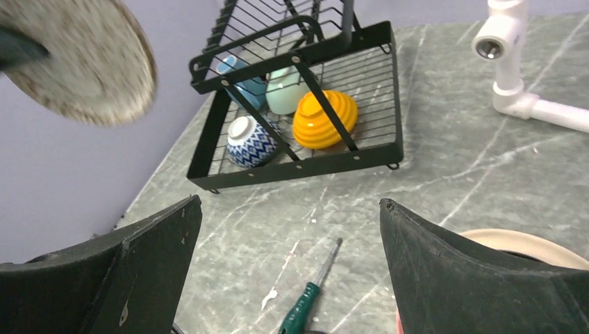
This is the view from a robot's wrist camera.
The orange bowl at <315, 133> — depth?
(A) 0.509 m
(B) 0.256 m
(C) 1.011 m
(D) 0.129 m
(A) 0.509 m
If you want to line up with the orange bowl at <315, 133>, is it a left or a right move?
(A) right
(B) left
(A) right
